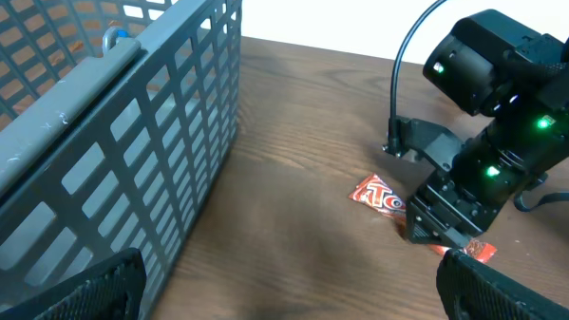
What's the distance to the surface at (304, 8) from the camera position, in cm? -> Estimated at 62.2 centimeters.
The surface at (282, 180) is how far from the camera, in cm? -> About 43.8 centimeters from the camera.
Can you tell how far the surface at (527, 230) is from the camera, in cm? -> Estimated at 40.5 centimeters.
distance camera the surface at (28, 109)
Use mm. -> The surface at (28, 109) sits about 110 millimeters away.
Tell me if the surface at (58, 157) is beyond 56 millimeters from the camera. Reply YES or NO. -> YES
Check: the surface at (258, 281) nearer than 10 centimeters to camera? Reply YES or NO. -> NO
